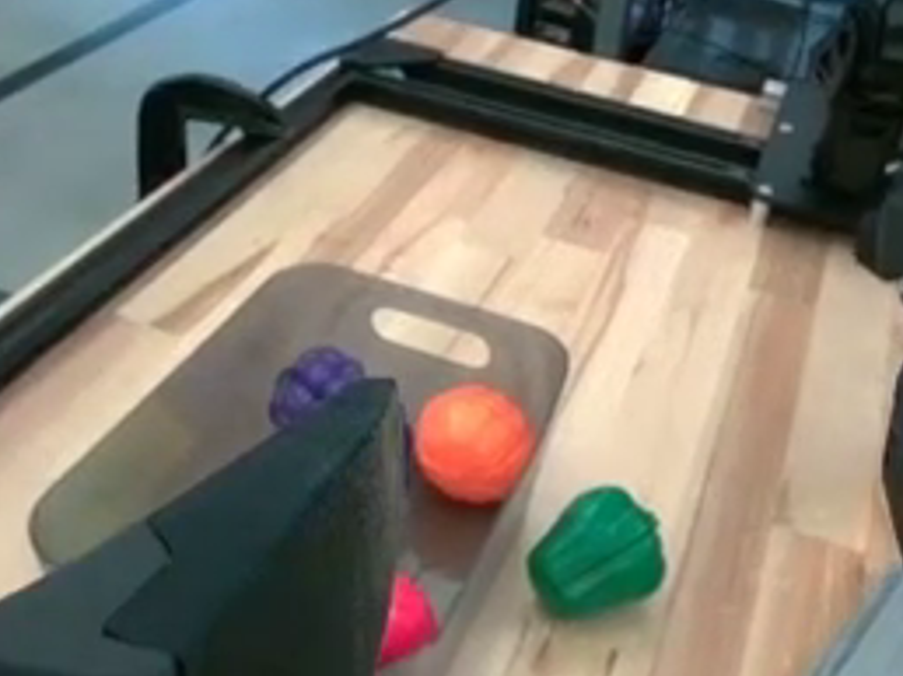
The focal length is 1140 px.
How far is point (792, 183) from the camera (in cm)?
78.1
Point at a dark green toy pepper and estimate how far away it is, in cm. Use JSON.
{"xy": [596, 558], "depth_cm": 44.8}
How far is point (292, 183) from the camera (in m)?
0.735
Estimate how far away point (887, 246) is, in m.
0.504
